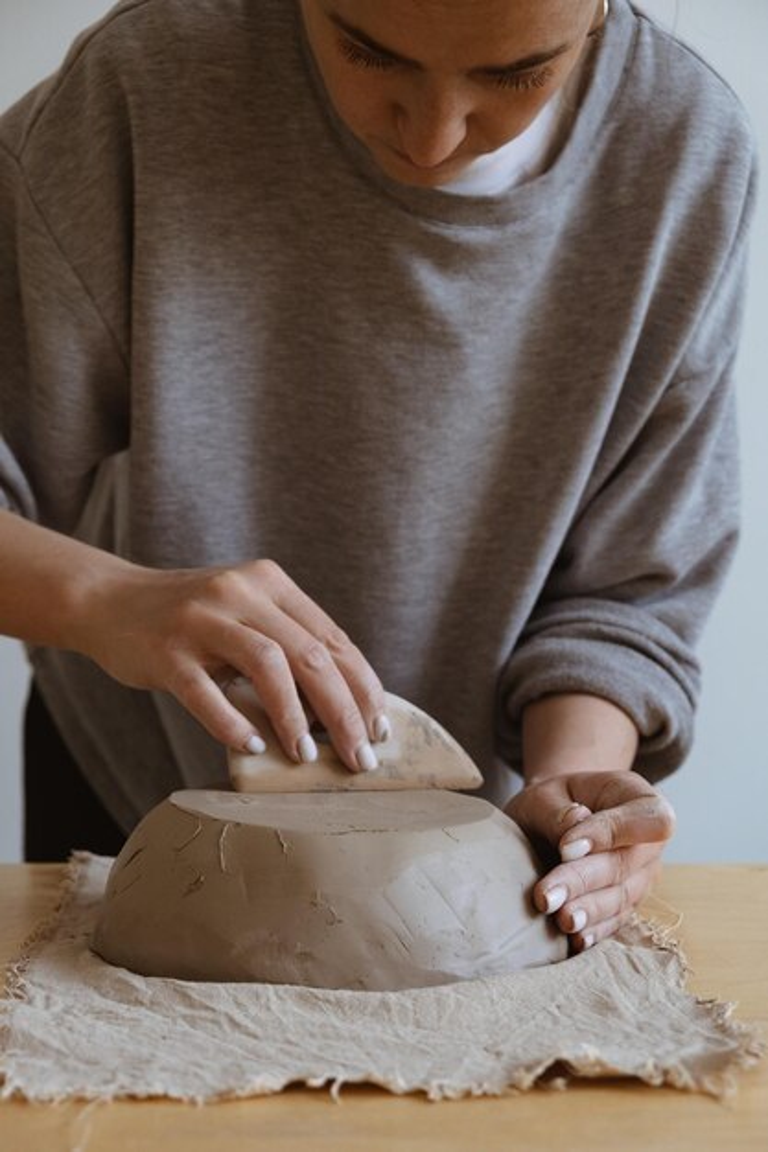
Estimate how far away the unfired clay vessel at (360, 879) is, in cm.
97.8
